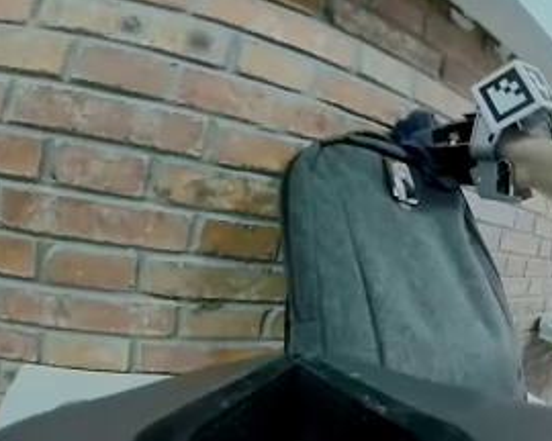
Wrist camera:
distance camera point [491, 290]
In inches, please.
11.5 in.
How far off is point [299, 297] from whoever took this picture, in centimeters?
25.7 cm.
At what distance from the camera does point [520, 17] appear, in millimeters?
379 mm.
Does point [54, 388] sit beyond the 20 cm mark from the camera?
Yes.
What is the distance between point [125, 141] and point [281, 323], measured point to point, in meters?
0.324 m.
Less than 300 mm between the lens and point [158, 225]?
No.
